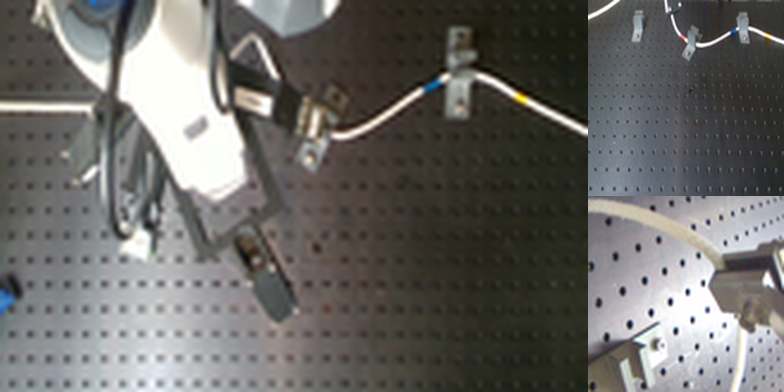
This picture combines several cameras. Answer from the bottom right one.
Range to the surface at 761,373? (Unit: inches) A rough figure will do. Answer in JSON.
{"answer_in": 15}

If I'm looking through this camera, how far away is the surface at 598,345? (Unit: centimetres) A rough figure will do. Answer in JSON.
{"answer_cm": 21}

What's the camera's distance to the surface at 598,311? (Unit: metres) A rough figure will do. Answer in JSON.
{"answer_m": 0.21}

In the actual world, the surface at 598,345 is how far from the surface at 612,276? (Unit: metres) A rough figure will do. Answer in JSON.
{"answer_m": 0.05}

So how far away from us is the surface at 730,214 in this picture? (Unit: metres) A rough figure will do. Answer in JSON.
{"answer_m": 0.31}

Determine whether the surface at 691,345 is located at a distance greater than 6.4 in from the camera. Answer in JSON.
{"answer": true}

